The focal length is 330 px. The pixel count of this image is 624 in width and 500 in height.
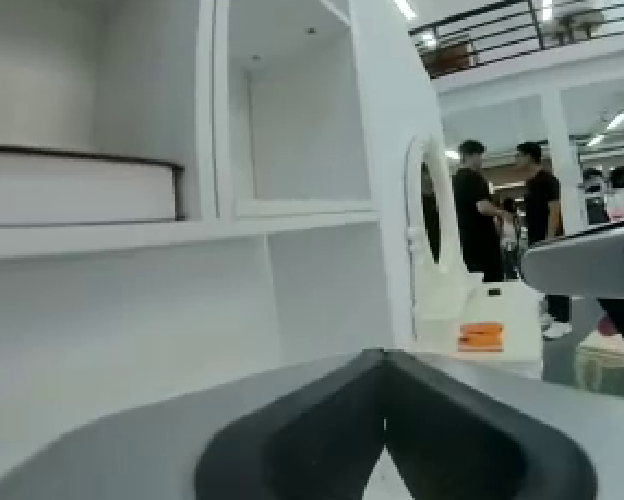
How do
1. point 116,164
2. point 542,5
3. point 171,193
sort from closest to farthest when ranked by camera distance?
1. point 116,164
2. point 171,193
3. point 542,5

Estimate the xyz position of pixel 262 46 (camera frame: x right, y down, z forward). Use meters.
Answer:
(-0.097, -0.344, 0.507)

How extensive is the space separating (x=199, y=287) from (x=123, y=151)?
0.876 ft

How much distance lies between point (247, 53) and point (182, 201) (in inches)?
15.77

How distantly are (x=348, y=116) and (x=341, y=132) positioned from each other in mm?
26

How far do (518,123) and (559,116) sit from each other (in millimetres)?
659

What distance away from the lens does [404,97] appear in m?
1.355

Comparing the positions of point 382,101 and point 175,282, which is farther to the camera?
point 382,101

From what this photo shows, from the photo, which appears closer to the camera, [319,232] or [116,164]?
[116,164]

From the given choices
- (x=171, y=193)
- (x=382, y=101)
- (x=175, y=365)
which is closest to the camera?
(x=171, y=193)

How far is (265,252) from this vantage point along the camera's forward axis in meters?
0.645

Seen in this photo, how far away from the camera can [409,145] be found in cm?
134.0

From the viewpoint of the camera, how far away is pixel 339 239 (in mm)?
543

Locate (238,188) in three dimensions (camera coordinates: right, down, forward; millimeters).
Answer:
(-133, -107, 591)

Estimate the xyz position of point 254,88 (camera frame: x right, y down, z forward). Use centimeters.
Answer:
(-12.0, -30.5, 59.2)

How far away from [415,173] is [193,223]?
116.8cm

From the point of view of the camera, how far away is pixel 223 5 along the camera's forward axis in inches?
10.27

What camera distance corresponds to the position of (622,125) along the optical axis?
9.672ft

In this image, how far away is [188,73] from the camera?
253mm

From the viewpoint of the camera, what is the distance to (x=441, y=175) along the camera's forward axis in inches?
62.11

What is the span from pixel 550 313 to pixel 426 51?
323.7 cm

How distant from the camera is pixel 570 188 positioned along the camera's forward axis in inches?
102.28

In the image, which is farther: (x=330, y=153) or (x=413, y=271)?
(x=413, y=271)
